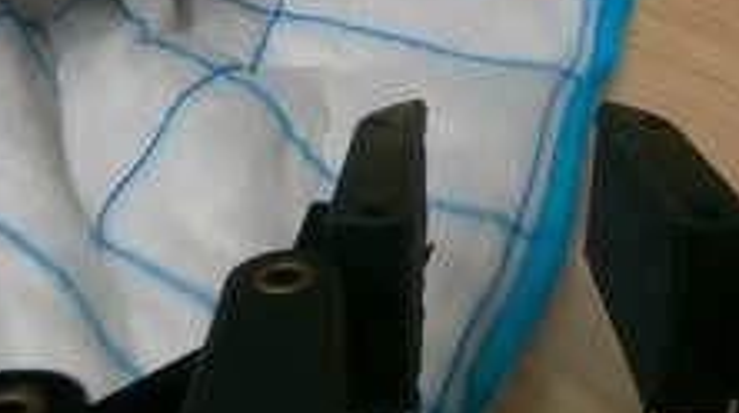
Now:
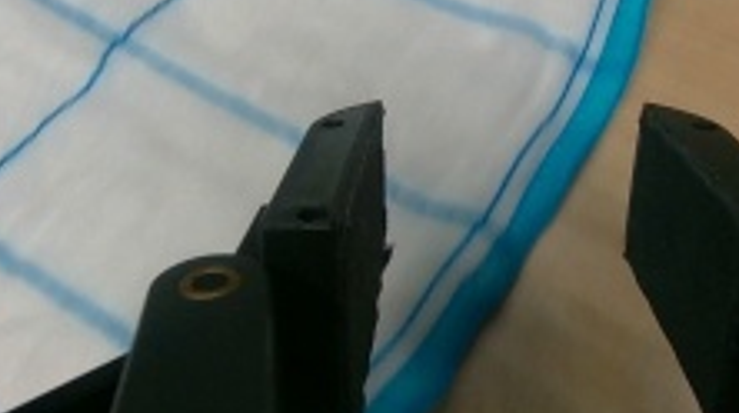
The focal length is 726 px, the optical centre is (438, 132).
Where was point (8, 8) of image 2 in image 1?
hidden
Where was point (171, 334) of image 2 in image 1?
on the gripper
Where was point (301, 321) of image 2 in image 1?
on the gripper
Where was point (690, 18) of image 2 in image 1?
out of view
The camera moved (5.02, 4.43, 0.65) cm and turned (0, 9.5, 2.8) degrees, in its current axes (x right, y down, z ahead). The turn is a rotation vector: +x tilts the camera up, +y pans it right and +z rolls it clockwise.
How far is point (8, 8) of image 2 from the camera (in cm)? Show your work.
In image 1: hidden, so can't triangulate
Depth by eye: about 16.0 cm
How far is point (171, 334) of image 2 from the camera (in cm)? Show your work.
In image 1: it moves with the camera, so can't triangulate
Depth by eye: about 6.1 cm
